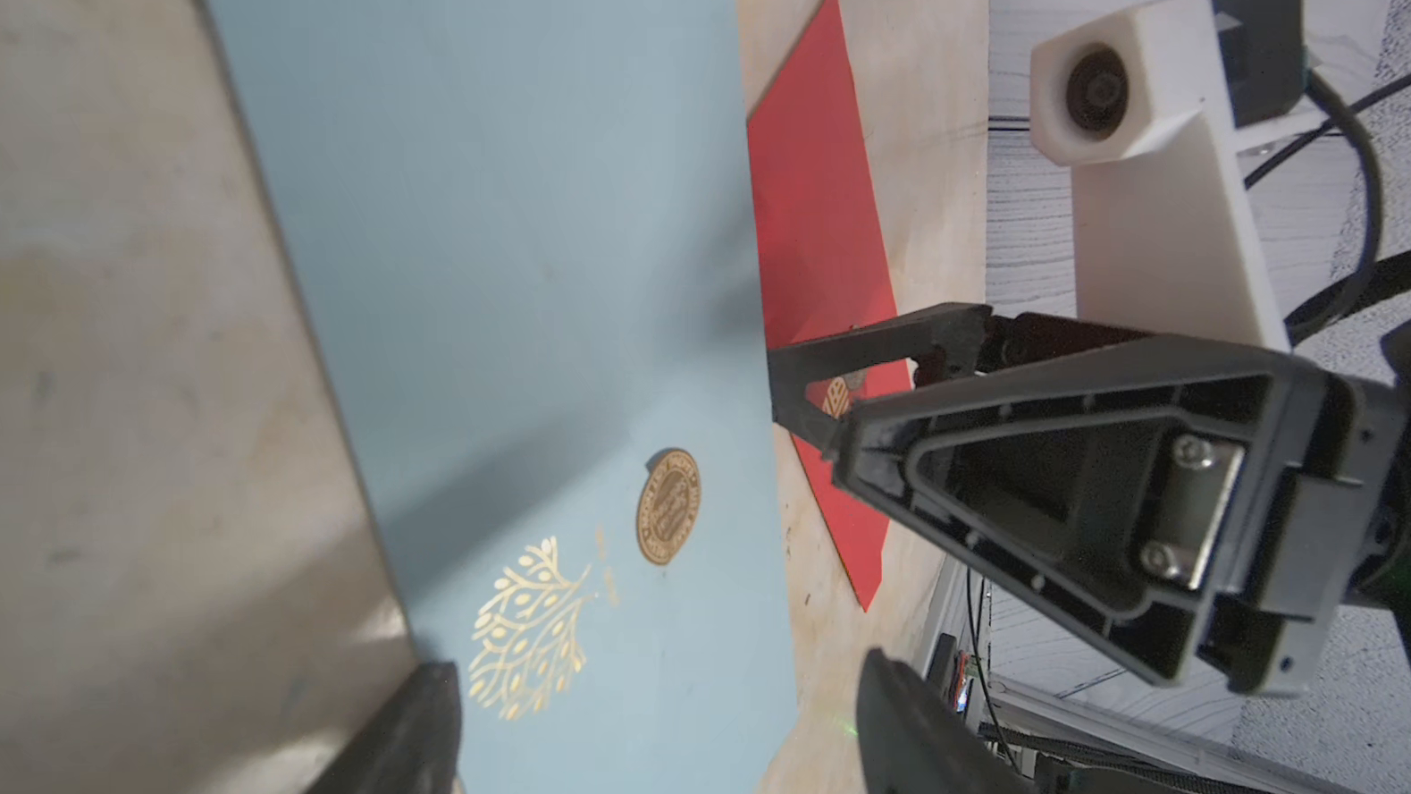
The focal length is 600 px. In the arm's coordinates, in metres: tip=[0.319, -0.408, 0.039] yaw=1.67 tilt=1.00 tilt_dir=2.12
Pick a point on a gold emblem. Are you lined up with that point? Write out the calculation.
Gold emblem: at (531, 658)
Where the gripper would land if lowered vertically: (543, 631)
Gap right in the picture ≈ -0.002 m
Gap up in the picture ≈ -0.004 m
Picture right, in the arm's axes = (cos(yaw), sin(yaw)) = (cos(1.67), sin(1.67)) = (-0.099, 0.995)
Picture up, in the arm's axes = (-sin(yaw), cos(yaw)) = (-0.995, -0.099)
Move = gap right × picture right + gap up × picture up = -0.002 × (-0.099, 0.995) + (-0.004) × (-0.995, -0.099) = (0.004, -0.002) m
Goal = tip + move = (0.319, -0.408) + (0.004, -0.002) = (0.323, -0.410) m
Length of the move = √(0.004² + (-0.002)²) = 0.004 m
Lined up (within 0.02 m)? 0.004 < 0.02, so yes
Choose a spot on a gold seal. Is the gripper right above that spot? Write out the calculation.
Gold seal: at (667, 505)
Where the gripper would land if lowered vertically: (543, 631)
Gap right in the picture ≈ 0.039 m
Gap up in the picture ≈ 0.010 m
Picture right, in the arm's axes = (cos(yaw), sin(yaw)) = (cos(1.67), sin(1.67)) = (-0.099, 0.995)
Picture up, in the arm's axes = (-sin(yaw), cos(yaw)) = (-0.995, -0.099)
Move = gap right × picture right + gap up × picture up = 0.039 × (-0.099, 0.995) + 0.010 × (-0.995, -0.099) = (-0.014, 0.038) m
Goal = tip + move = (0.319, -0.408) + (-0.014, 0.038) = (0.305, -0.370) m
Length of the move = √((-0.014)² + 0.038²) = 0.040 m
Lined up (within 0.02 m)? 0.040 ≥ 0.02, so no
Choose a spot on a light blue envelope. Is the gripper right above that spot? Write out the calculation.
Light blue envelope: at (490, 80)
Where the gripper would land if lowered vertically: (543, 631)
Gap right in the picture ≈ -0.010 m
Gap up in the picture ≈ 0.086 m
Picture right, in the arm's axes = (cos(yaw), sin(yaw)) = (cos(1.67), sin(1.67)) = (-0.099, 0.995)
Picture up, in the arm's axes = (-sin(yaw), cos(yaw)) = (-0.995, -0.099)
Move = gap right × picture right + gap up × picture up = -0.010 × (-0.099, 0.995) + 0.086 × (-0.995, -0.099) = (-0.085, -0.018) m
Goal = tip + move = (0.319, -0.408) + (-0.085, -0.018) = (0.234, -0.426) m
Length of the move = √((-0.085)² + (-0.018)²) = 0.087 m
Lined up (within 0.02 m)? 0.087 ≥ 0.02, so no
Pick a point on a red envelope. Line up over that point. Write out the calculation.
Red envelope: at (817, 223)
Where the gripper would land if lowered vertically: (543, 631)
Gap right in the picture ≈ 0.120 m
Gap up in the picture ≈ 0.075 m
Picture right, in the arm's axes = (cos(yaw), sin(yaw)) = (cos(1.67), sin(1.67)) = (-0.099, 0.995)
Picture up, in the arm's axes = (-sin(yaw), cos(yaw)) = (-0.995, -0.099)
Move = gap right × picture right + gap up × picture up = 0.120 × (-0.099, 0.995) + 0.075 × (-0.995, -0.099) = (-0.087, 0.112) m
Goal = tip + move = (0.319, -0.408) + (-0.087, 0.112) = (0.232, -0.296) m
Length of the move = √((-0.087)² + 0.112²) = 0.142 m
Already lined up (within 0.02 m)? 0.142 ≥ 0.02, so no
